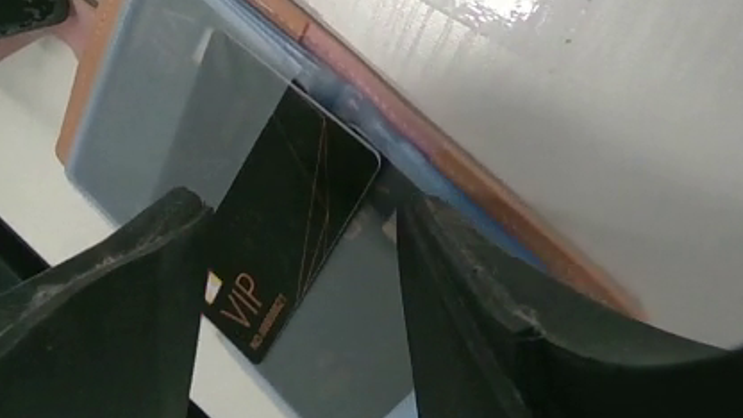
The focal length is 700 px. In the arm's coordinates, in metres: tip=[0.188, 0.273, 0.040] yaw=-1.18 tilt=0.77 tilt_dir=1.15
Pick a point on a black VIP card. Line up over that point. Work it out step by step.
Black VIP card: pixel (308, 170)
Where the gripper would land: (354, 169)
Error right in the image ≈ -0.013 m
Error up in the image ≈ -0.003 m
Image right, in the arm's axes = (cos(yaw), sin(yaw)) = (cos(-1.18), sin(-1.18)) = (0.381, -0.925)
Image up, in the arm's axes = (-sin(yaw), cos(yaw)) = (0.925, 0.381)
Move = error right * image right + error up * image up = -0.013 * (0.381, -0.925) + (-0.003) * (0.925, 0.381) = (-0.008, 0.011) m
New position = tip + move = (0.188, 0.273) + (-0.008, 0.011) = (0.180, 0.284) m
Length of the move = sqrt((-0.008)^2 + 0.011^2) = 0.014 m
Lined up before the move (within 0.02 m)? 0.014 < 0.02, so yes
